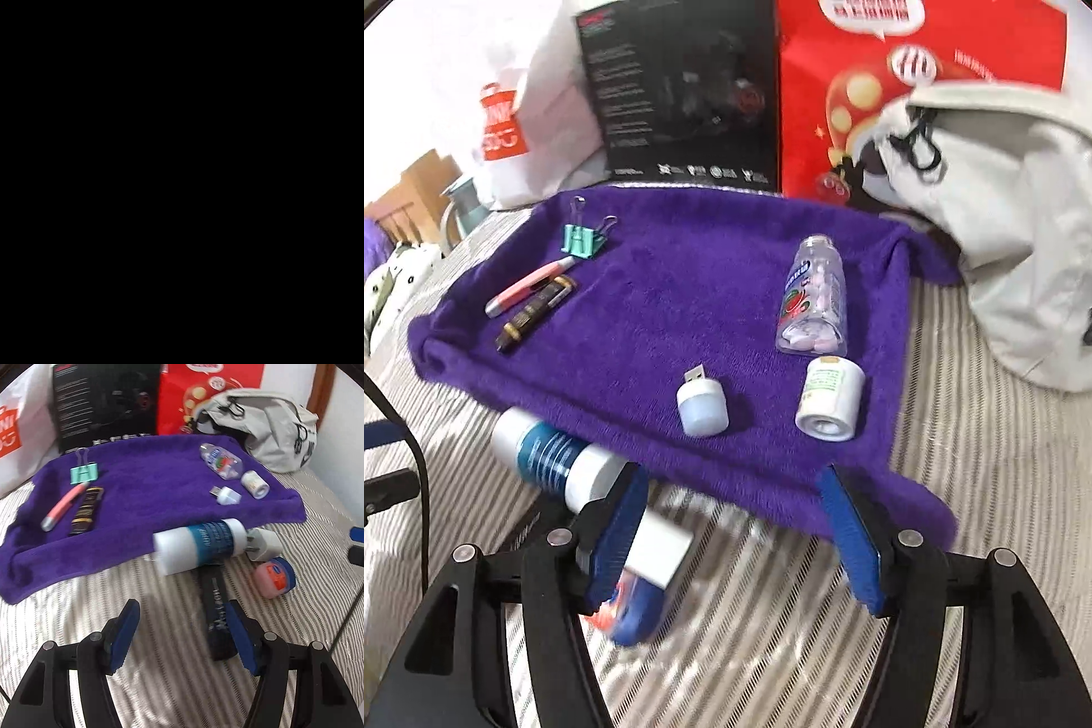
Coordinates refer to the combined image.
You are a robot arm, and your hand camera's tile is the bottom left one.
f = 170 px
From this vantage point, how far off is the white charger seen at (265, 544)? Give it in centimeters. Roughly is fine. Approx. 14 cm
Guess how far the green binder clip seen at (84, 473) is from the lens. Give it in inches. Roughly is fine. Approx. 8 in
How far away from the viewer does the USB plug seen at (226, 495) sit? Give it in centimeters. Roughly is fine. Approx. 18 cm
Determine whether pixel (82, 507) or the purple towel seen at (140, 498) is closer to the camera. Pixel (82, 507)
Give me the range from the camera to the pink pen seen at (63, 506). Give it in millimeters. Approx. 169 mm
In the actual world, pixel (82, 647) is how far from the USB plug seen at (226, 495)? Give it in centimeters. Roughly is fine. Approx. 19 cm
